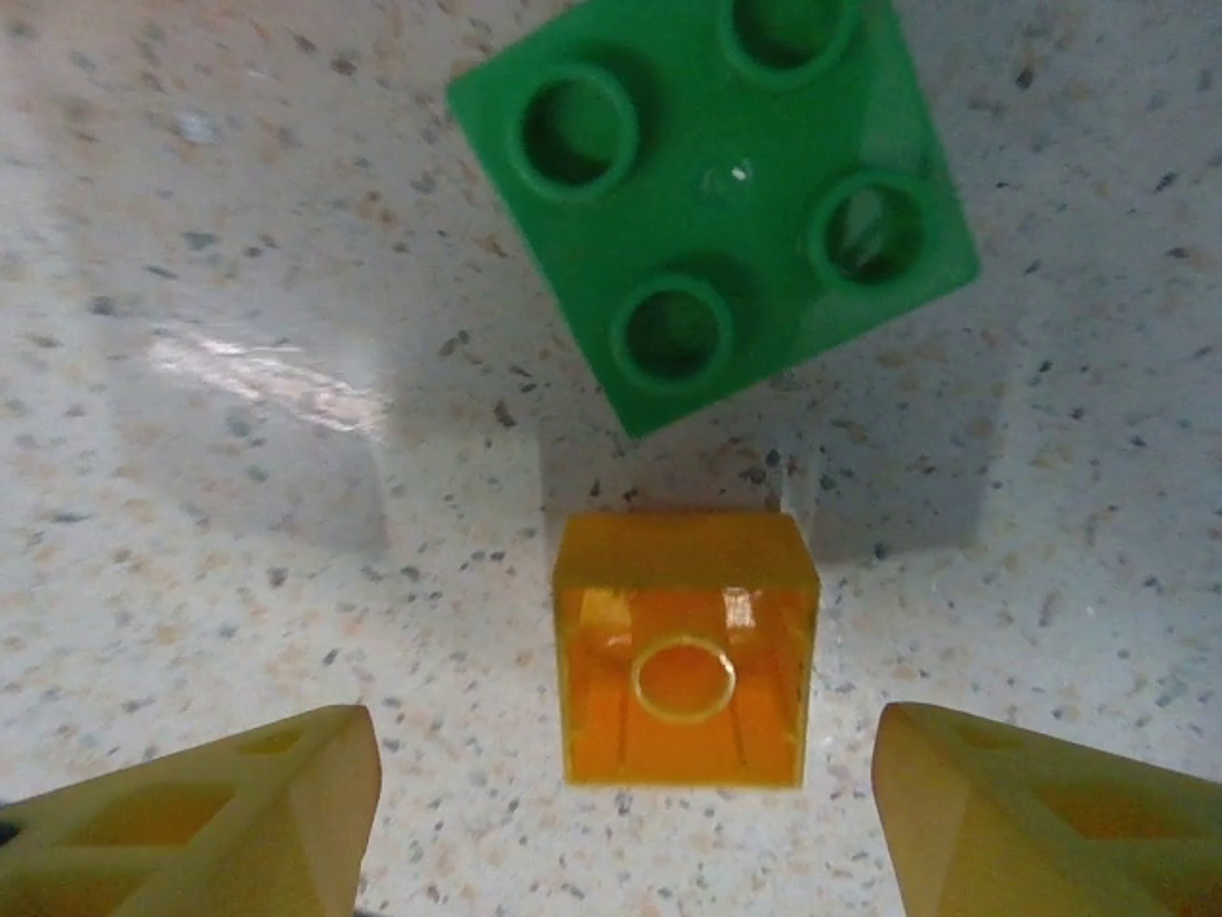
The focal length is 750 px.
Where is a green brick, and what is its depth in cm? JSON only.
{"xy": [718, 172], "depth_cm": 5.5}
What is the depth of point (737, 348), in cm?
6.0
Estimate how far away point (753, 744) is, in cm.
10.0
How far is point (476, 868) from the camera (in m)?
0.136
